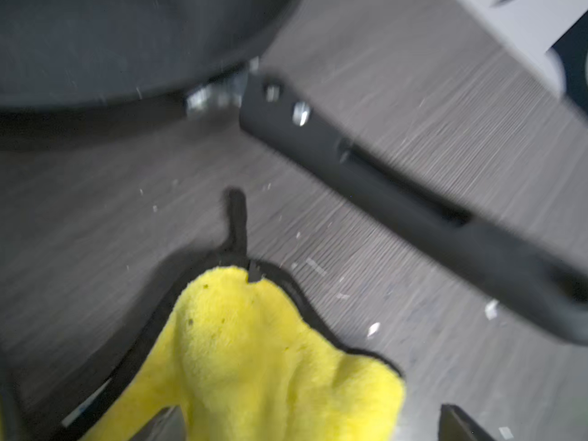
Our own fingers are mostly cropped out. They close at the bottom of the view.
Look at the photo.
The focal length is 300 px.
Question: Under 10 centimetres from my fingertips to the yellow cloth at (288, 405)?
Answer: Yep.

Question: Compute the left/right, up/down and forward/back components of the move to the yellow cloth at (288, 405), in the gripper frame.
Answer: 0.8 centimetres left, 4.3 centimetres down, 4.1 centimetres forward.

